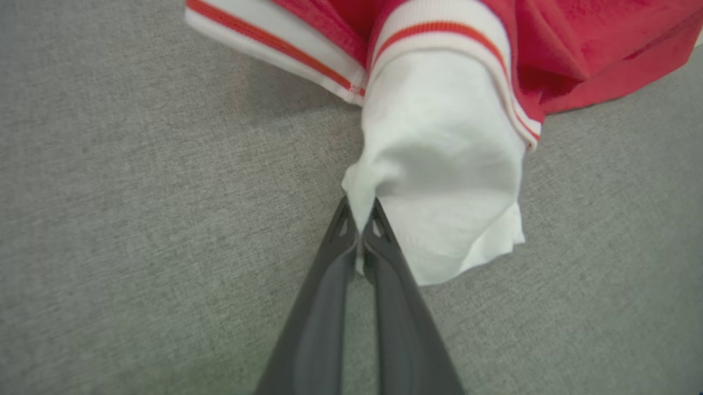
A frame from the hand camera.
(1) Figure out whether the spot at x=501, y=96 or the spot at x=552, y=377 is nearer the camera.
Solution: the spot at x=501, y=96
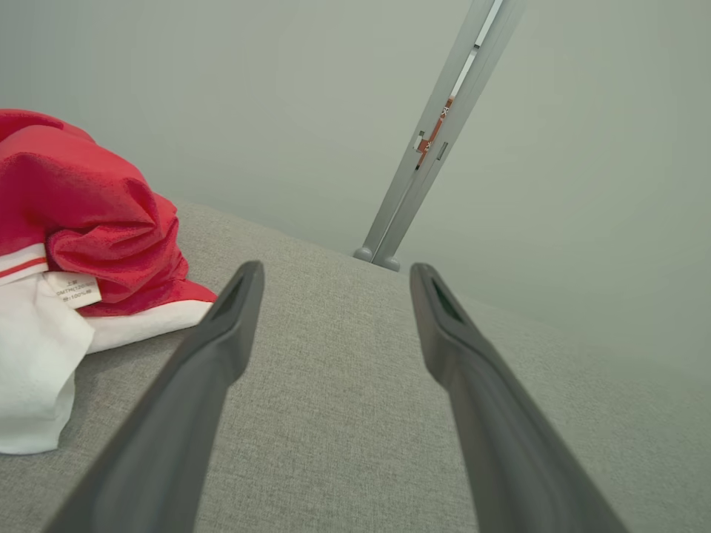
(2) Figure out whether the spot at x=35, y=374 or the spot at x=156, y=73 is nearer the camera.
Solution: the spot at x=35, y=374
